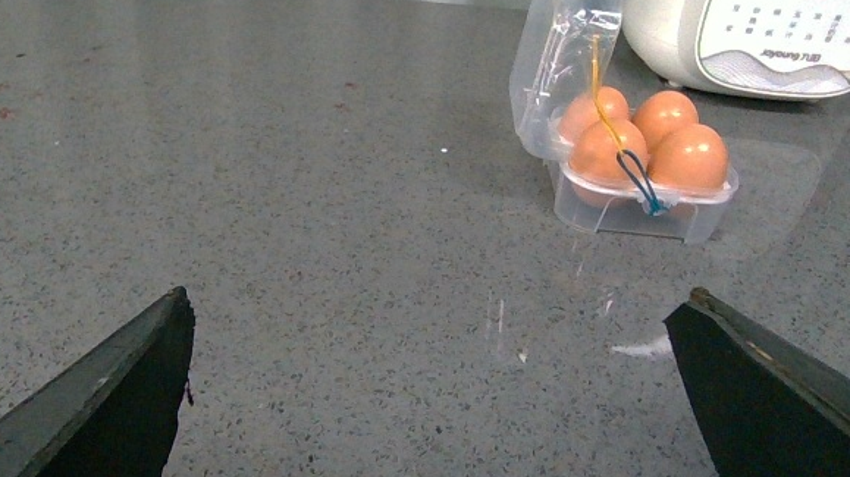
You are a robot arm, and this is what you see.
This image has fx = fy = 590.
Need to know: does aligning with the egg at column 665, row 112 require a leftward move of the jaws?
no
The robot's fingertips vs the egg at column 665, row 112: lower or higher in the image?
lower
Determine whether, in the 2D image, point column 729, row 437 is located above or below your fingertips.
below
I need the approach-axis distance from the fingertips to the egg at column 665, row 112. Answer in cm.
roughly 25.6cm
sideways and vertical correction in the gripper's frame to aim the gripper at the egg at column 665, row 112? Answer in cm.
right: 16.8cm / down: 7.1cm
